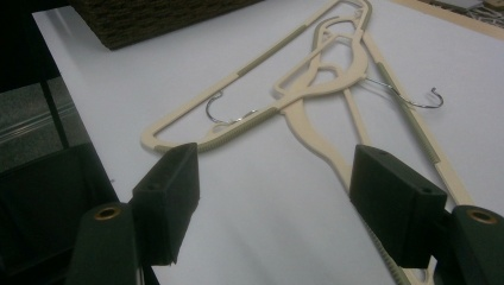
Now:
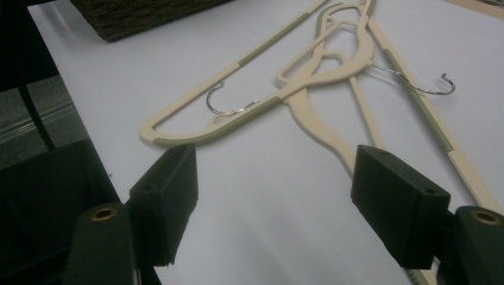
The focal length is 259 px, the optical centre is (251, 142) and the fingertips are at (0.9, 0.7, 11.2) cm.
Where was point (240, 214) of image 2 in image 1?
[239, 218]
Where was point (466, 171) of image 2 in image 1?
[452, 182]
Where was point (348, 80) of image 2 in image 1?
[343, 92]
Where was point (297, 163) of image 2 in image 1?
[293, 172]
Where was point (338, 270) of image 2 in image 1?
[330, 273]
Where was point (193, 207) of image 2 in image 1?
[194, 207]
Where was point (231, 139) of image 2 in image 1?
[229, 147]
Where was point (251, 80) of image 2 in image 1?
[249, 90]
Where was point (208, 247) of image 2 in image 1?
[207, 249]
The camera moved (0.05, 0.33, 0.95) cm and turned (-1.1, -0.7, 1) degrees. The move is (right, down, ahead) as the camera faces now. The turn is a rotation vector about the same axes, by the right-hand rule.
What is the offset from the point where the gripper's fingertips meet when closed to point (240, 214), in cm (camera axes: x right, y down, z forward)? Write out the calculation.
Same point in image 1: (239, 218)
Lens distortion: small
Corrected for the turn = (239, 218) rotated by (1.1, 0.7, -1) degrees = (244, 213)
Disparity in x = 244 − 240 = 4 px, too small to triangulate
Estimated depth ≈ 18.6 cm
Right of the camera = (x − centre x) × depth ÷ focal length = (240 − 251) × 18.6 ÷ 259 = -0.8 cm
Down from the camera = (y − centre y) × depth ÷ focal length = (214 − 142) × 18.6 ÷ 259 = 5.2 cm
Offset = (right, down, depth) − fingertips = (-0.8, 5.2, 18.6) − (0.9, 0.7, 11.2) = (-1.7, 4.5, 7.4) cm
Between the fingers? no
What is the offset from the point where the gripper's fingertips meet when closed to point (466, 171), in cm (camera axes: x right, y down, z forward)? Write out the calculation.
Same point in image 1: (452, 182)
Lens distortion: small
Corrected for the turn = (452, 182) rotated by (1.1, 0.7, -1) degrees = (457, 174)
Disparity in x = 457 − 466 = -9 px, too small to triangulate
Estimated depth ≈ 19.4 cm
Right of the camera ≈ 16.3 cm
Down from the camera ≈ 2.2 cm
Offset = (right, down, depth) − fingertips = (16.3, 2.2, 19.4) − (0.9, 0.7, 11.2) = (15.4, 1.5, 8.2) cm
Between the fingers? no
